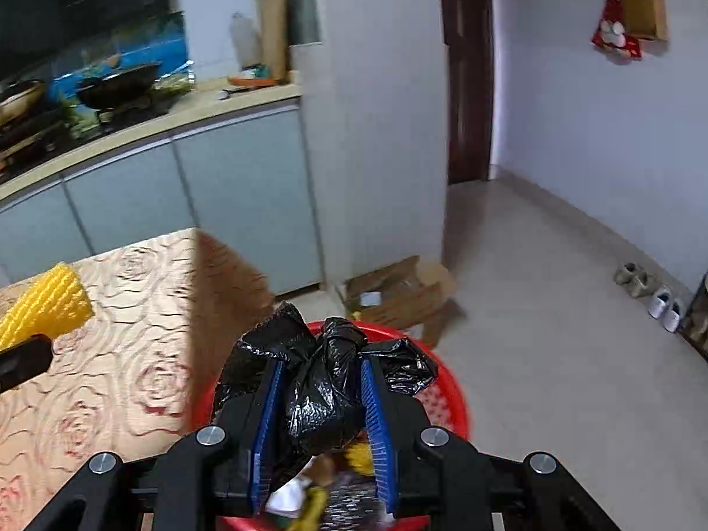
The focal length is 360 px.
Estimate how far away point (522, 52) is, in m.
1.475
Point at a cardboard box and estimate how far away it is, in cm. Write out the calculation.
Pixel: (406, 295)
Endpoints: (357, 276), (443, 308)
Span in pixels = √((443 − 357)² + (308 − 276)²) = 92 px
Real span ≈ 26.9 cm
Depth = focal length × real span ÷ span in pixels = 360 × 26.9 ÷ 92 = 105.3 cm
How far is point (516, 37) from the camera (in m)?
1.455
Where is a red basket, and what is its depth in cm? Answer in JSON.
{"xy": [444, 403], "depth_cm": 26.3}
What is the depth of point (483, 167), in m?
2.078
